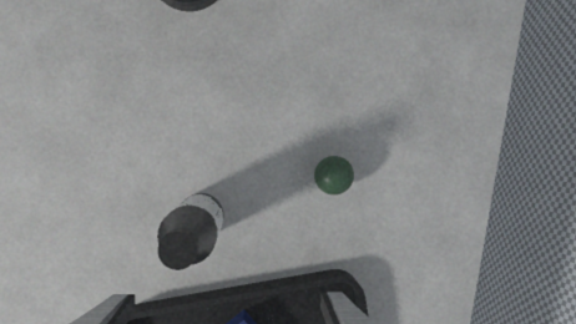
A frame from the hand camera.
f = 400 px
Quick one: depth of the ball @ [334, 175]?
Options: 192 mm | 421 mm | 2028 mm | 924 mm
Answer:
421 mm
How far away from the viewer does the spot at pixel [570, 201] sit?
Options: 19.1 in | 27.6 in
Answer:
27.6 in
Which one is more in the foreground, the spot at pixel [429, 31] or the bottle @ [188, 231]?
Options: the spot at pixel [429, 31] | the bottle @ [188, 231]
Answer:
the bottle @ [188, 231]
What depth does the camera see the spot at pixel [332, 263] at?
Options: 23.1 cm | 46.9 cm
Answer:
46.9 cm
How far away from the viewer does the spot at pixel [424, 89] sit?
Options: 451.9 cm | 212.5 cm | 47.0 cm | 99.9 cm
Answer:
47.0 cm
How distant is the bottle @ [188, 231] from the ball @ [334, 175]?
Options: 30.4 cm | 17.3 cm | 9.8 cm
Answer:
17.3 cm
